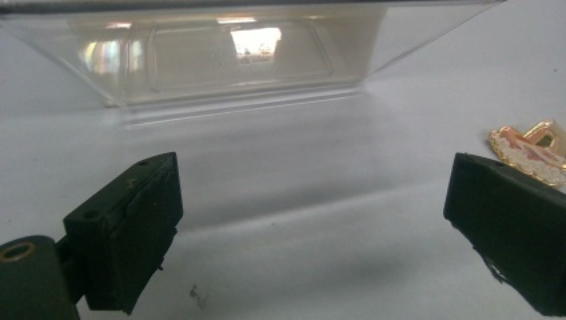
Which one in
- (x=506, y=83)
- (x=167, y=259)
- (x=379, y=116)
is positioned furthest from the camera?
(x=506, y=83)

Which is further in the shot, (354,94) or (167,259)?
(354,94)

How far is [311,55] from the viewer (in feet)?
0.58

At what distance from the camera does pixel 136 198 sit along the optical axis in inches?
2.63

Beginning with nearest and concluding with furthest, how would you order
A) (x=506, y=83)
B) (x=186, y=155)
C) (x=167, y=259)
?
(x=167, y=259) → (x=186, y=155) → (x=506, y=83)

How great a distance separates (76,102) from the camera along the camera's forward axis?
14.0cm

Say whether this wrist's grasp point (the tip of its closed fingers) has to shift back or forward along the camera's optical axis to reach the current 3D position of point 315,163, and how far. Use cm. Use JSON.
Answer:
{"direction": "forward", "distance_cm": 2.1}

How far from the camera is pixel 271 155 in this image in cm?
13.4

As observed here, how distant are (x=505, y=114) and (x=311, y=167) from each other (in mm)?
125

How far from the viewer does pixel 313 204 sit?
12.3cm

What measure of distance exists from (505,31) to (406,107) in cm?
13.5

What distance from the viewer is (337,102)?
15.8cm

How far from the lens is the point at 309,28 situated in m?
0.19

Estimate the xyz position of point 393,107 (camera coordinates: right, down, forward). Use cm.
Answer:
(6.1, -2.9, 16.0)

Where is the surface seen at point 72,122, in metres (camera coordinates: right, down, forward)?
(-0.098, -0.018, 0.133)

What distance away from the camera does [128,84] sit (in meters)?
0.15

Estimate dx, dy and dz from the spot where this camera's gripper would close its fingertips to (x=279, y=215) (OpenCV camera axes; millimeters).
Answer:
(-11, 15, 5)

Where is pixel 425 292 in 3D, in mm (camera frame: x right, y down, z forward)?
(53, 49, 107)

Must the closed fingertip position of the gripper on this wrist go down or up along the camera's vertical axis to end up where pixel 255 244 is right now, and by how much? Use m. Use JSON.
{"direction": "down", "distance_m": 0.025}

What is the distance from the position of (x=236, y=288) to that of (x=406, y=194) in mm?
83

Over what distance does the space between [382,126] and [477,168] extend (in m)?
0.07

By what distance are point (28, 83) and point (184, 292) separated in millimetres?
133

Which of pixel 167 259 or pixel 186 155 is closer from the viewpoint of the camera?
pixel 167 259

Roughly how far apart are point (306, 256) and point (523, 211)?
2.69 inches

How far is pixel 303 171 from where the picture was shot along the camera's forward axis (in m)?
0.13

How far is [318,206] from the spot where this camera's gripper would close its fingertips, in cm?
1.6
